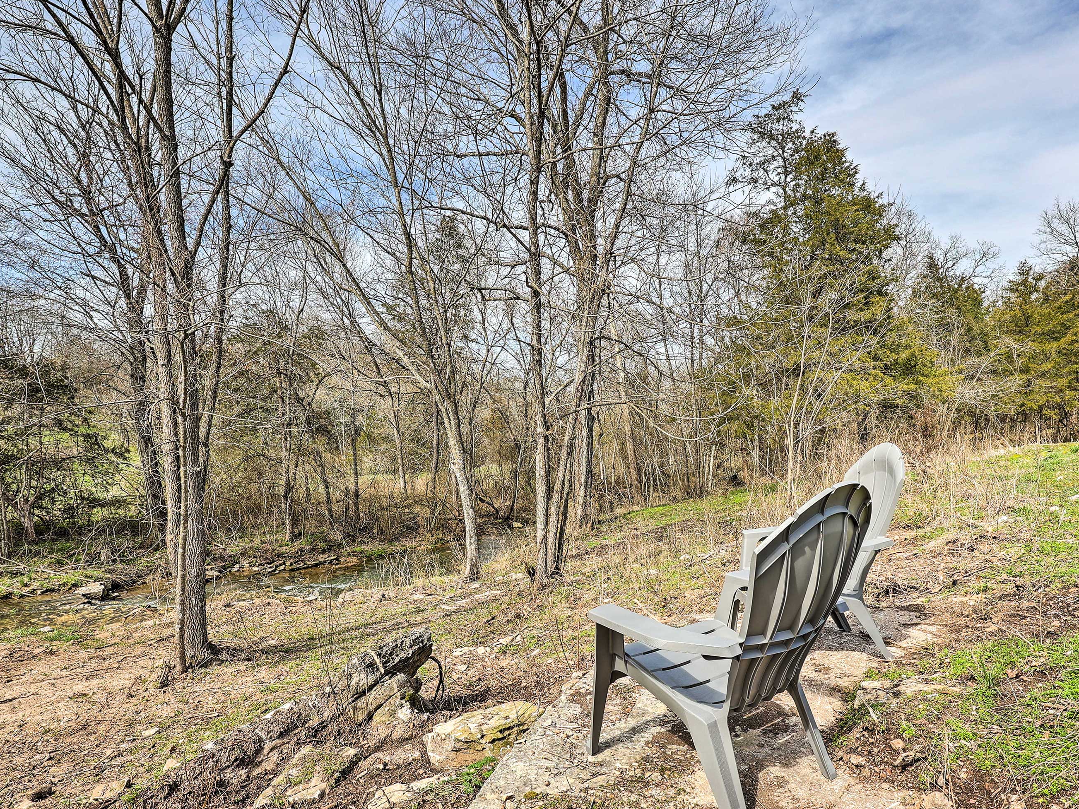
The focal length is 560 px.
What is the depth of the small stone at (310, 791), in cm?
286.7
